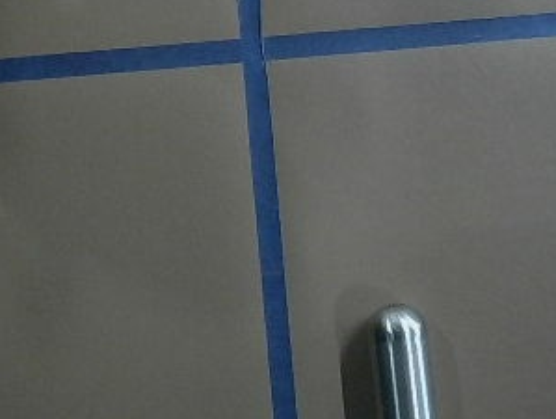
what depth is point (328, 90) at
Roughly is fine. ~354 mm.
What's the z-distance of point (294, 140) from the camera? Roughly is fine. ~357 mm.
Quick one: depth of point (423, 108)? Roughly is fine. ~351 mm.
What is the true 3D distance from point (432, 60) to point (423, 108)? Roughly is fine. ~20 mm.
Would you say point (501, 202) sits under 200 mm away from the camera? No.
